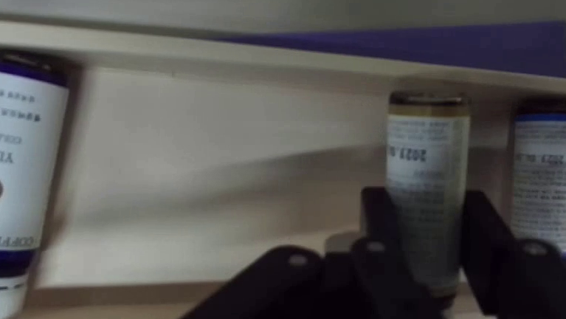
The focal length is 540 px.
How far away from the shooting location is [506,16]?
8.76 inches

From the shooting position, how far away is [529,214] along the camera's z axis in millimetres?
191

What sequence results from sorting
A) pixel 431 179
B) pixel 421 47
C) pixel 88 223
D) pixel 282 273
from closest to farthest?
pixel 282 273, pixel 431 179, pixel 88 223, pixel 421 47

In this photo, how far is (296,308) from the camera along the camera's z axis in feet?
0.375

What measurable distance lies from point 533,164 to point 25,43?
0.557 ft

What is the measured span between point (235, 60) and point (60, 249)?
87 millimetres

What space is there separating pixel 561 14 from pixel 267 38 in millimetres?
131

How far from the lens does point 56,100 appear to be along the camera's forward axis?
172mm

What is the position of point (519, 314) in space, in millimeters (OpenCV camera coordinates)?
(53, 35, 117)

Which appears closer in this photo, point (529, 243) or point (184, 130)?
point (529, 243)

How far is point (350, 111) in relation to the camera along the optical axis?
8.11 inches

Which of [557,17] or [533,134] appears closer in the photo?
[533,134]

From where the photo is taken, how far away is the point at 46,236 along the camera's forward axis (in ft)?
0.607

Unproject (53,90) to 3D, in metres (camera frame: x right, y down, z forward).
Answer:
(-0.069, -0.021, 0.170)

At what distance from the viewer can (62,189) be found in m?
0.186

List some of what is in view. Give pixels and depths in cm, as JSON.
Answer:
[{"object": "blue-banded bottle", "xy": [544, 184], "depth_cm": 18.9}, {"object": "bottle marked YLANG", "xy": [4, 156], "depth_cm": 16.4}, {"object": "small labelled bottle", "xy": [429, 151], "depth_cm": 14.9}]

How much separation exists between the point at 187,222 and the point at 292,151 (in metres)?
0.046

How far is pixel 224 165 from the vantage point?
0.645 feet
